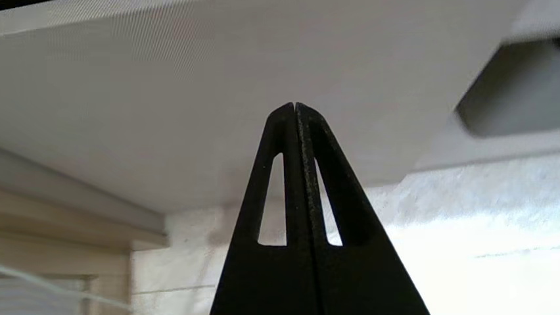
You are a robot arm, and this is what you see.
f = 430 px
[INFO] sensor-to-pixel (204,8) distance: 209 mm.
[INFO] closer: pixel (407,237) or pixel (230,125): Pixel (230,125).
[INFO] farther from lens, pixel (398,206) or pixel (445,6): Pixel (398,206).
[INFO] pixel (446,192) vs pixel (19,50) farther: Pixel (446,192).
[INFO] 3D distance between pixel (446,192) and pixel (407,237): 98 mm.
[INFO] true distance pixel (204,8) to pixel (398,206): 585 mm.
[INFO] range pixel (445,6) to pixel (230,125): 201 mm.
